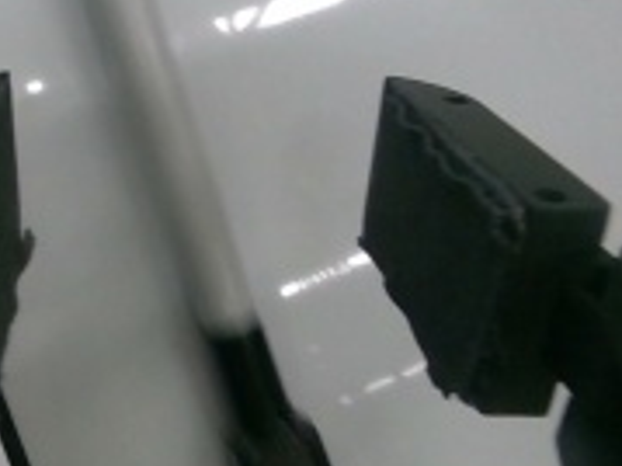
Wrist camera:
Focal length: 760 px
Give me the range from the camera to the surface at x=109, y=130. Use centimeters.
13.0cm
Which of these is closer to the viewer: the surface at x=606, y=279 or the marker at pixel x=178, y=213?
The surface at x=606, y=279
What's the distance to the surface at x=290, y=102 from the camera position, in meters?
0.143m
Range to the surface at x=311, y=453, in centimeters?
14.5cm
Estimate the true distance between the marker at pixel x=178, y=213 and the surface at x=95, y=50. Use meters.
0.033m
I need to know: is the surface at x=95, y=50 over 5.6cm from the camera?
Yes
